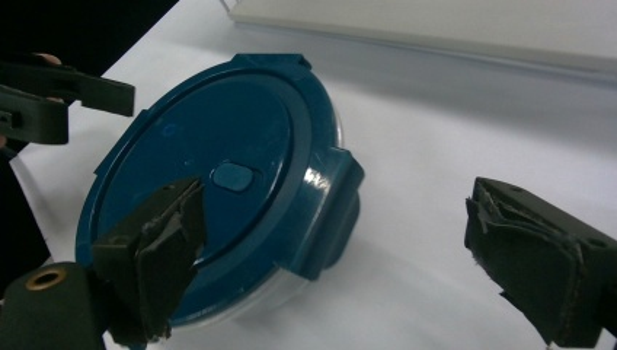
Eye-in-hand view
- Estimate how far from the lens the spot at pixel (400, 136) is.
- approximately 19.8 cm
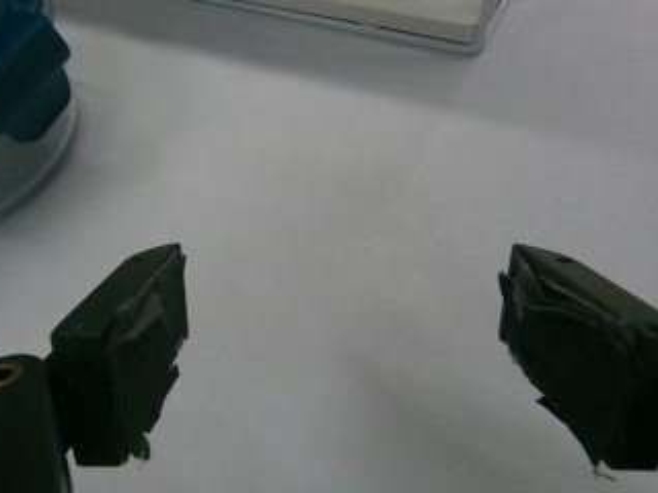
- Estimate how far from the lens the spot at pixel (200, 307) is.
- approximately 16.5 cm
